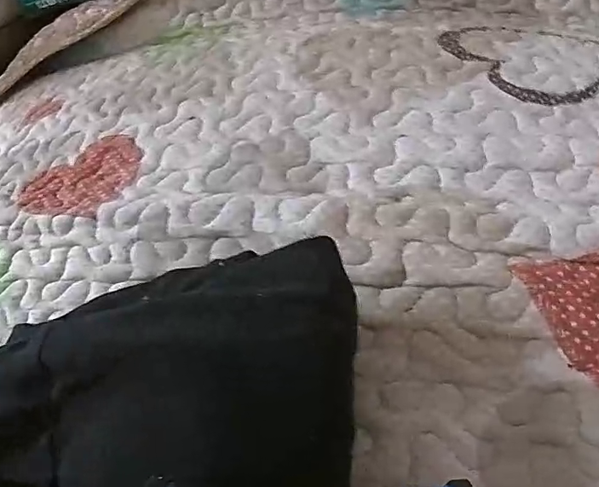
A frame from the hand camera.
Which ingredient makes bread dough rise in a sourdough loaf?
The sourdough starter (wild yeast)
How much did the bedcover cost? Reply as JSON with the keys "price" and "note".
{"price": null, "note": "The price can't be told from the photo."}
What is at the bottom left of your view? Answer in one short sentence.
It is a piece of black fabric, possibly a folded garment.
Depth estimate for the heart-patterned quilt at pixel (486, 241), please. In centimetres, please. Tell me briefly.
It's about 23.3 centimetres away.
Tell me the distance between the heart-patterned quilt at pixel (486, 241) and the point at (361, 8). In centimetres, please. Tell me briefly.
That's roughly 26.0 centimetres.
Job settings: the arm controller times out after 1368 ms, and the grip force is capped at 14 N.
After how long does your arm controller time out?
1368 ms
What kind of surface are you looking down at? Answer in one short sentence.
It is a pale quilted cover with a stitched wavy pattern and printed hearts.
